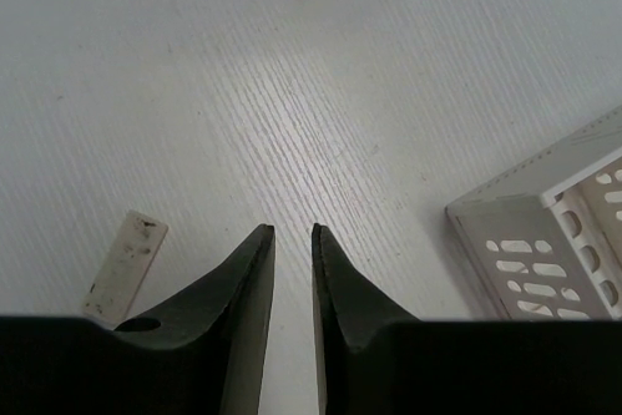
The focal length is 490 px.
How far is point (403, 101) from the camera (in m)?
0.287
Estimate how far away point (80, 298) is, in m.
0.245
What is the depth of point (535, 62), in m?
0.305
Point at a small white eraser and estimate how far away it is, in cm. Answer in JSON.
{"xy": [131, 256], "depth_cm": 24.6}
